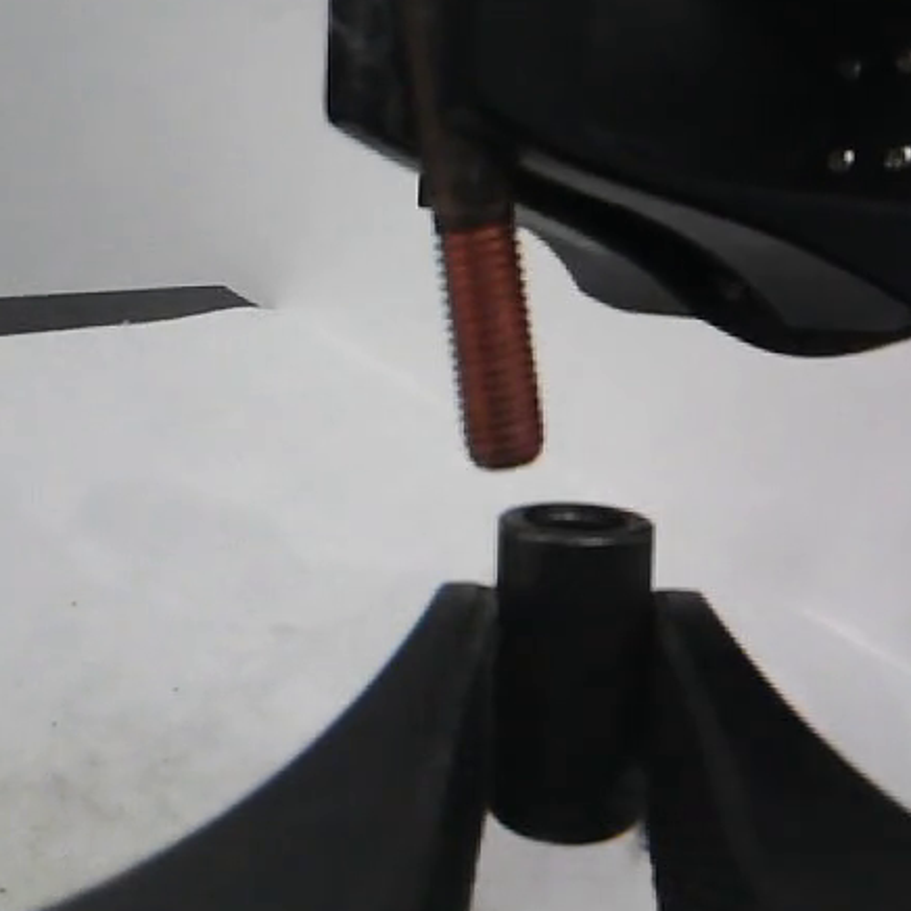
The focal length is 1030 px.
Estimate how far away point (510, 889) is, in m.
0.38
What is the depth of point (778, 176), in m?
0.12
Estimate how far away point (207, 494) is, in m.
0.56
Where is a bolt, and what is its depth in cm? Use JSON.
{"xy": [489, 333], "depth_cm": 11.0}
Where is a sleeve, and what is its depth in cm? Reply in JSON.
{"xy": [575, 561], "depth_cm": 10.7}
